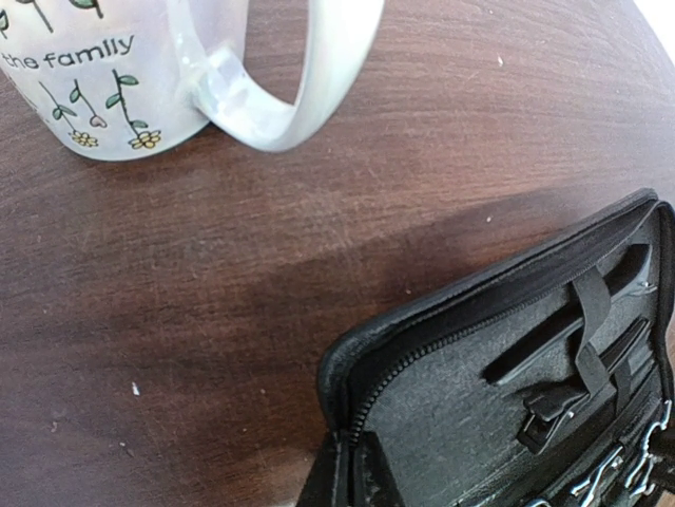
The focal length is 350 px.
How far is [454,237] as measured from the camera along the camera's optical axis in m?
0.147

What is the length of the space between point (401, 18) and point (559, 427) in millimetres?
227

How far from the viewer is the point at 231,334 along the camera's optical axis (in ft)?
0.379

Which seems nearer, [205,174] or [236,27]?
[236,27]

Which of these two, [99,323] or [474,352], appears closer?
[99,323]

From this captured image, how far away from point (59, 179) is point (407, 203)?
0.143 m

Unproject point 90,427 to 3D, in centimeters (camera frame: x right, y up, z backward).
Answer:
(-9.1, -5.8, -9.4)

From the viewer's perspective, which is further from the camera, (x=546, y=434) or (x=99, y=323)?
(x=546, y=434)

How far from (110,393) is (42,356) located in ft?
0.102

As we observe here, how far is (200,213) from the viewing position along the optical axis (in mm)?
120

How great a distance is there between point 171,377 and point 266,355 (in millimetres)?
35

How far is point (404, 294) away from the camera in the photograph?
13.5cm

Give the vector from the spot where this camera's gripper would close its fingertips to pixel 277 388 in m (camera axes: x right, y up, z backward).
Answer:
(-0.025, 0.010, -0.023)

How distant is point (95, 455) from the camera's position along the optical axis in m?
0.092

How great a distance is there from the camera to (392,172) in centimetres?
14.4

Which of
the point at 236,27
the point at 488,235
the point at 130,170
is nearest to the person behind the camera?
the point at 236,27

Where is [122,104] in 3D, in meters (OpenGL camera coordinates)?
(-0.062, 0.045, -0.079)

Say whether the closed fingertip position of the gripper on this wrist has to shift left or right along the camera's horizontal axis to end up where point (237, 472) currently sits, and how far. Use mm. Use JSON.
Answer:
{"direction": "left", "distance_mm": 39}

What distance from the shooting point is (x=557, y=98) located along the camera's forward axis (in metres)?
0.193

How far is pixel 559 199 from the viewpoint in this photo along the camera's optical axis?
0.172 meters

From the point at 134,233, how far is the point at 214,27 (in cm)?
7.5

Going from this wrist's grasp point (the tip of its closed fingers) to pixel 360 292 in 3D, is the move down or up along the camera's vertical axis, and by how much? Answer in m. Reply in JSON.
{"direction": "up", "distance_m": 0.043}

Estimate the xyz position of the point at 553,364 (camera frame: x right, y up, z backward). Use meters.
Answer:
(0.091, -0.044, -0.134)

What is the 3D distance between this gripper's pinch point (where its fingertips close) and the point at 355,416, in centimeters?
1.0

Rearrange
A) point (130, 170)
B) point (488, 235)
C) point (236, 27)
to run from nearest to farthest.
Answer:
point (236, 27) → point (130, 170) → point (488, 235)

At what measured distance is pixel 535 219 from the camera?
16.3 centimetres

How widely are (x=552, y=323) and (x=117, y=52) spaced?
17.4 cm
